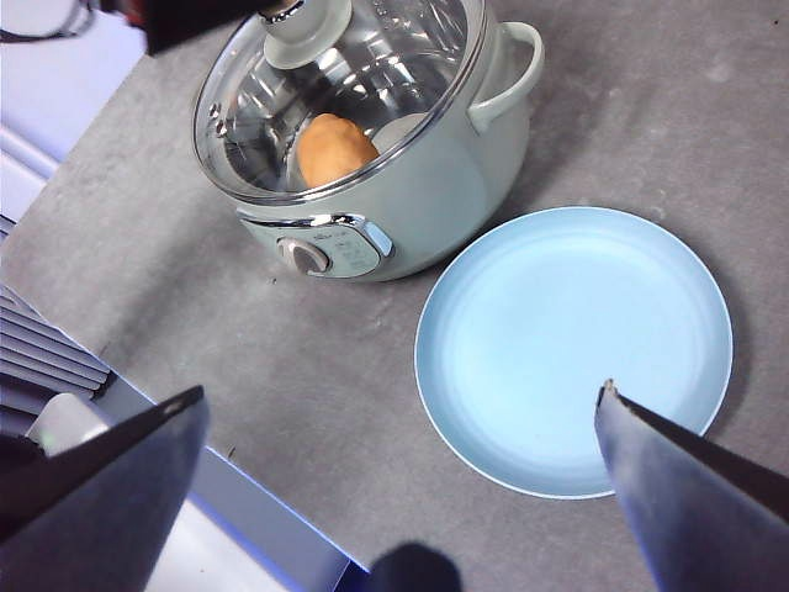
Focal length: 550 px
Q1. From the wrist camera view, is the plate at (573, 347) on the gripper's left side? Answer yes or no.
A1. no

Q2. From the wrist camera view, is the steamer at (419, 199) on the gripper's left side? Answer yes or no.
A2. no

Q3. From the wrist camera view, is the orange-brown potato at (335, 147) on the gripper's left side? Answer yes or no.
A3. yes

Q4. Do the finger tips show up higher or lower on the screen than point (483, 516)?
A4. higher

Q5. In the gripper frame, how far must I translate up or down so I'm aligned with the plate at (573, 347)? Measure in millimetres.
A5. down: 100

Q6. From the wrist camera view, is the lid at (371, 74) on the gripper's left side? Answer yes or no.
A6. yes

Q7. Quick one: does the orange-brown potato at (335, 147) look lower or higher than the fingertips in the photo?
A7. higher

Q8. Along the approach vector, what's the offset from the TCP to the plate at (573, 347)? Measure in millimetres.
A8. 228

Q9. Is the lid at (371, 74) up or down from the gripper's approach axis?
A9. up

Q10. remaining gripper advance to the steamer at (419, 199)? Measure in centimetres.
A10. 26.0

